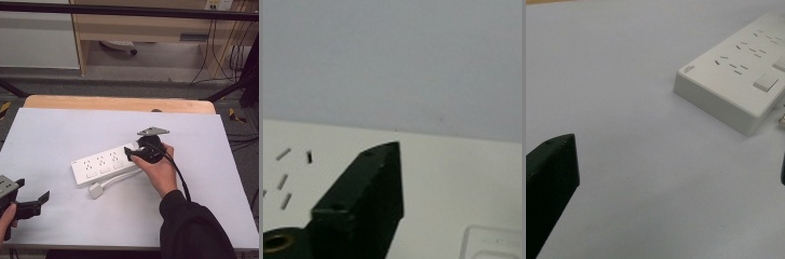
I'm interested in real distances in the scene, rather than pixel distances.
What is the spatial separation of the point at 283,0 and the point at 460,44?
0.16 m

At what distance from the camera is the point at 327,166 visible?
0.18 meters

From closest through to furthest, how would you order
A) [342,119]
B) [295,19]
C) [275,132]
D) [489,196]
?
[489,196]
[275,132]
[342,119]
[295,19]

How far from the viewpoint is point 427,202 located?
5.98 inches

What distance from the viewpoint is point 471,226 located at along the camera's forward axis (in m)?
0.14

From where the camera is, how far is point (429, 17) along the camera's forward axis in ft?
0.88

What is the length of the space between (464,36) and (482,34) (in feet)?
0.04

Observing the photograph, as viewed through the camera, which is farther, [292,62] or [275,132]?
[292,62]

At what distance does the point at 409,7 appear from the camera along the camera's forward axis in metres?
0.28

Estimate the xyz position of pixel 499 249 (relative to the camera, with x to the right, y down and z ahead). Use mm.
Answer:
(40, 45, 130)

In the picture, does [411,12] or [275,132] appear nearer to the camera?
[275,132]

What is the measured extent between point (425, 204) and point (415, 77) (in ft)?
0.34

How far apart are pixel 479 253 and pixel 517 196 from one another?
2.9cm

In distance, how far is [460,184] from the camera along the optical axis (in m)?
0.15

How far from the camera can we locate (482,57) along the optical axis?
0.23m

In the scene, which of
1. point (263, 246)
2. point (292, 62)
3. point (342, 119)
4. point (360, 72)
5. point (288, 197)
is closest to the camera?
point (263, 246)

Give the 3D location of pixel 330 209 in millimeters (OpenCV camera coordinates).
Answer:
(-11, 15, 71)

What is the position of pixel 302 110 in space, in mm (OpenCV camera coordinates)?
(-53, -11, 242)

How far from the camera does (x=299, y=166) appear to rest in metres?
0.18

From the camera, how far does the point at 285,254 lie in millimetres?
67

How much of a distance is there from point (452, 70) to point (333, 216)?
176mm

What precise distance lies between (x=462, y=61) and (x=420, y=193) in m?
0.11
